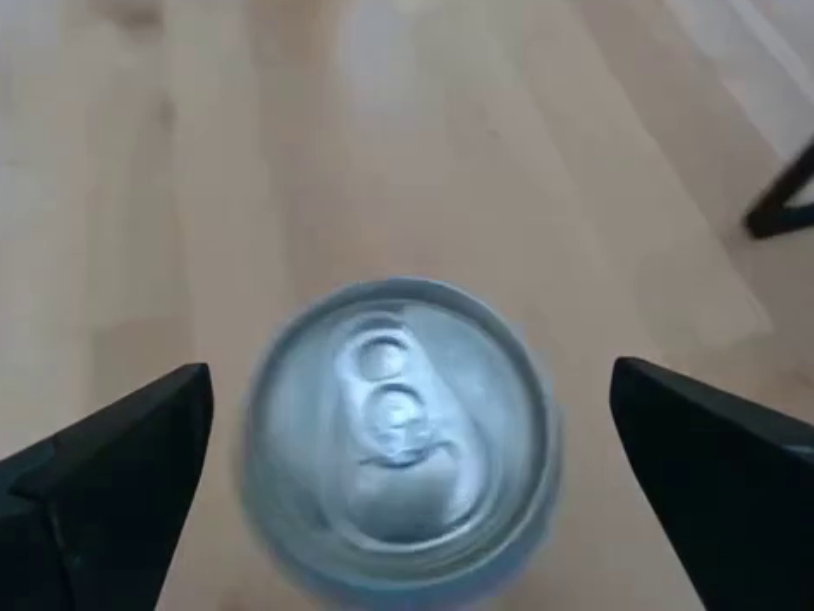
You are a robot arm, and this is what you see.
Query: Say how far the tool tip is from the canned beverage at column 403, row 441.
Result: Around 14 millimetres to the canned beverage at column 403, row 441.
